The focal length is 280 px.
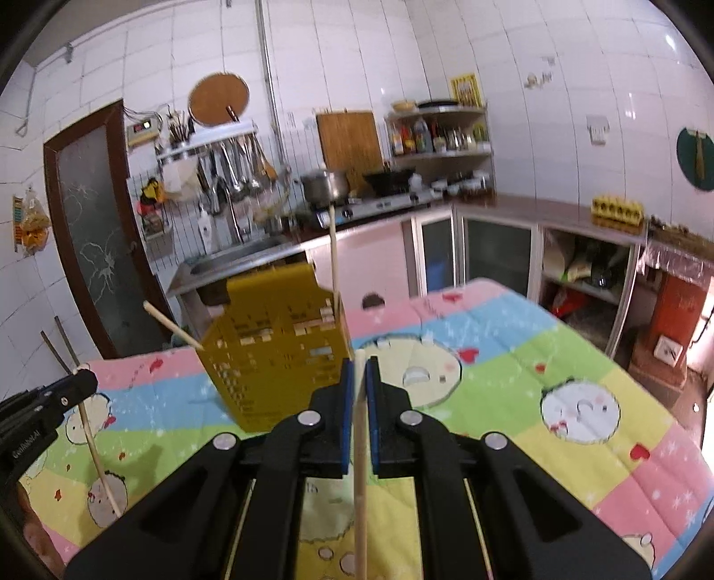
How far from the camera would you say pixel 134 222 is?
1.133 m

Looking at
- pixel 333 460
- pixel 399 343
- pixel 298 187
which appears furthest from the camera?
pixel 298 187

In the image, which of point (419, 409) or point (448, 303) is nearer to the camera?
point (419, 409)

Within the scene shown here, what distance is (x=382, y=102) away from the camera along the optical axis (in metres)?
1.652

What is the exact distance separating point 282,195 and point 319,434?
5.317 feet

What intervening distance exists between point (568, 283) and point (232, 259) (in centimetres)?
156.2

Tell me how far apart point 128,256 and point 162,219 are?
14.51 inches

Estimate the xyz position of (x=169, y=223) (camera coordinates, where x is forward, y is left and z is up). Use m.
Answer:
(1.249, 1.061, 0.391)

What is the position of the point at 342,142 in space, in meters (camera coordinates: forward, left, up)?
(1.593, 0.099, 0.979)

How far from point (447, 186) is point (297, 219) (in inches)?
43.75

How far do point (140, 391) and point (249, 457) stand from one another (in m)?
0.477

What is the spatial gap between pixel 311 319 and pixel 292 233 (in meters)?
1.130

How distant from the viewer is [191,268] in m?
1.135

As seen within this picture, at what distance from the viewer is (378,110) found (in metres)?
1.661

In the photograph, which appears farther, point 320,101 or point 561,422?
point 320,101

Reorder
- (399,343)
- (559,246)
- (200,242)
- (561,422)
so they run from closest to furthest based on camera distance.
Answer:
(561,422) < (399,343) < (559,246) < (200,242)

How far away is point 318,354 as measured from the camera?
24.3cm

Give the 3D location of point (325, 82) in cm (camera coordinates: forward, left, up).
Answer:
(141.5, 21.6, 138.7)

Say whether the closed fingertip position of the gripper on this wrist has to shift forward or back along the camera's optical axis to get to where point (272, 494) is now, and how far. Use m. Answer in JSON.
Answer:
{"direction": "back", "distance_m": 0.083}

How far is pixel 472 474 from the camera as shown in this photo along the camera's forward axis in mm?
61

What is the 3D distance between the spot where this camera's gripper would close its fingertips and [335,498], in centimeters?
16.5

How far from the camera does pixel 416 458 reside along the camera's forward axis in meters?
0.064

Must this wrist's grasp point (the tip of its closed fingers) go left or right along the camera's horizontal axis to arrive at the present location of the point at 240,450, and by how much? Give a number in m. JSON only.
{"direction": "left", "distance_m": 0.034}

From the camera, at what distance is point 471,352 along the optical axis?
337mm

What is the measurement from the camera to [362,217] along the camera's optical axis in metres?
1.310

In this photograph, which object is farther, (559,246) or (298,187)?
(298,187)

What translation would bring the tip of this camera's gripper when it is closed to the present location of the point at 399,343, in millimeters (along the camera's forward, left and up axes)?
(256, -58, -36)
